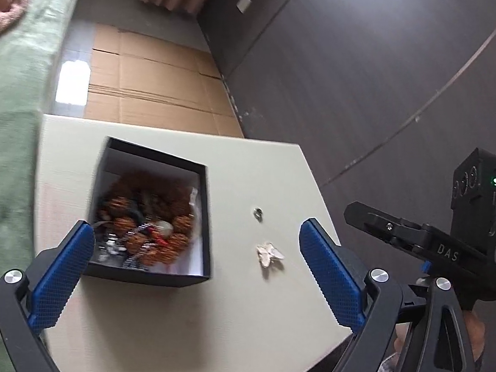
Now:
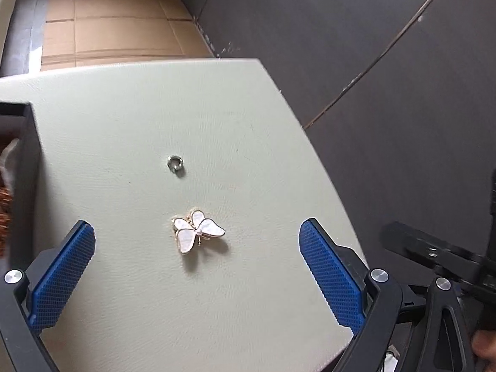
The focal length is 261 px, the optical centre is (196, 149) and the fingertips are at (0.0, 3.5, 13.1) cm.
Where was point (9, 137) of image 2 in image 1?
[168, 181]
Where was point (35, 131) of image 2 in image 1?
[205, 185]
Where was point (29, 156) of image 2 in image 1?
[204, 201]
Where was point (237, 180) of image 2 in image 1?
[289, 227]
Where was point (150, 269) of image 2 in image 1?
[245, 276]
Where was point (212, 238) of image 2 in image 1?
[276, 260]
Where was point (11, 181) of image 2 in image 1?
[198, 215]
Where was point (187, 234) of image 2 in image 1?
[266, 256]
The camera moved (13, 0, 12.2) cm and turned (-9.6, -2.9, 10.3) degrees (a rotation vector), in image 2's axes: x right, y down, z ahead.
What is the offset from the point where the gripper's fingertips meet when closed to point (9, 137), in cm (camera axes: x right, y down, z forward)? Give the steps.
Same point in image 1: (168, 181)
Lens distortion: too large to triangulate
Estimated depth ≈ 15.8 cm
Right of the camera ≈ -13.9 cm
Down from the camera ≈ -0.9 cm
From the fingertips = (right, down, depth) - fingertips = (-13.9, -0.9, 15.8) - (0.0, 3.5, 13.1) = (-13.9, -4.4, 2.7) cm
Would closing now pinch that exact spot? no
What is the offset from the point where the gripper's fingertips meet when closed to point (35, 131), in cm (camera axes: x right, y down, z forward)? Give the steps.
Same point in image 1: (205, 185)
Lens distortion: too large to triangulate
Estimated depth ≈ 16.3 cm
Right of the camera ≈ -11.6 cm
Down from the camera ≈ -1.3 cm
From the fingertips = (right, down, depth) - fingertips = (-11.6, -1.3, 16.3) - (0.0, 3.5, 13.1) = (-11.6, -4.8, 3.2) cm
Would closing now pinch that exact spot? no
